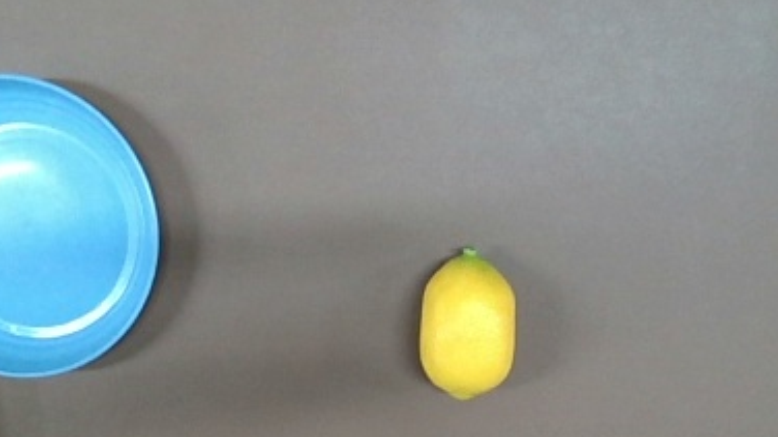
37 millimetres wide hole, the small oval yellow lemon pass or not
No.
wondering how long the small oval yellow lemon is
92 millimetres.
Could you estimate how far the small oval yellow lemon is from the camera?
471 millimetres.
